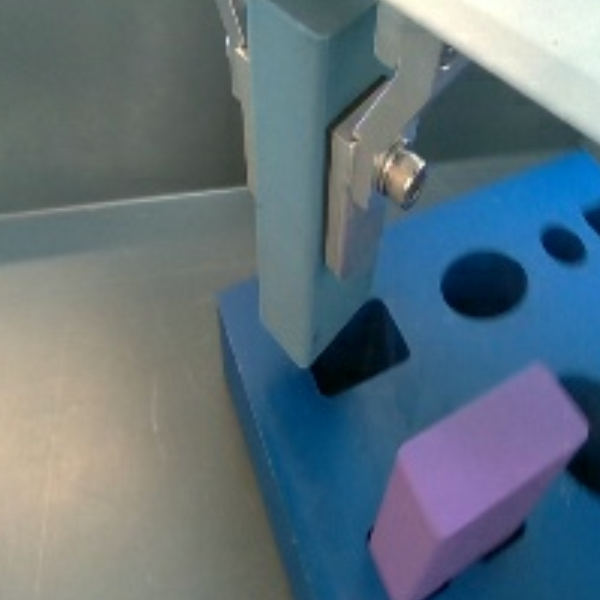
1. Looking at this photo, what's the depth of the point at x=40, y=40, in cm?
The depth is 26.2 centimeters.
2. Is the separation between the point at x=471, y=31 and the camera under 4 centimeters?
no
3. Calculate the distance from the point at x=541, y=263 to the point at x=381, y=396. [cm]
10.5 centimeters
